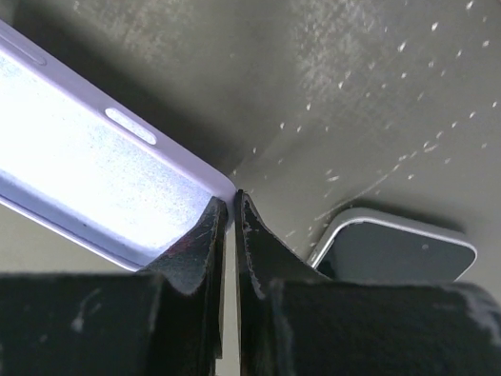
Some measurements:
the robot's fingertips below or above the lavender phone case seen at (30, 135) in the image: Below.
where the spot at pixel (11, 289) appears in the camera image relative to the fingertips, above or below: Below.
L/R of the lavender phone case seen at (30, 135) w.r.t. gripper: Left.
